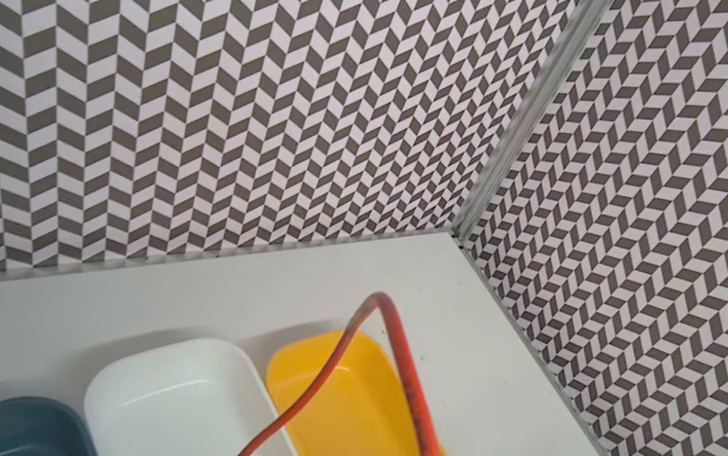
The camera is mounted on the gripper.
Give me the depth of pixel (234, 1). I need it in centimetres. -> 58.4
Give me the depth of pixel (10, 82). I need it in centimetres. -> 54.6
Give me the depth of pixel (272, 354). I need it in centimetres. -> 67.6
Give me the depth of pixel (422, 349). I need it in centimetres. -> 84.4
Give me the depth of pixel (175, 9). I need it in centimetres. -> 56.4
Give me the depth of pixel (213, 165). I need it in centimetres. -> 72.1
